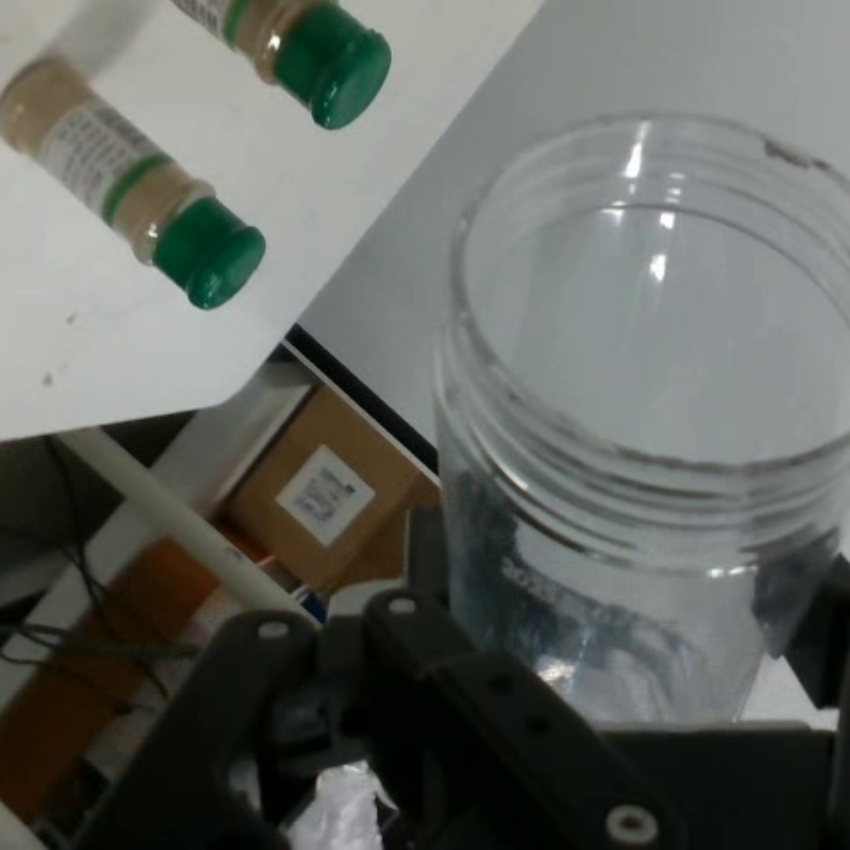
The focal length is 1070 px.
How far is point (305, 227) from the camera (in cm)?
70.3
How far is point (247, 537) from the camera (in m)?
1.389
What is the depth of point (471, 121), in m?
1.057
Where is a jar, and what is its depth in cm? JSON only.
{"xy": [169, 213], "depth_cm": 37.7}
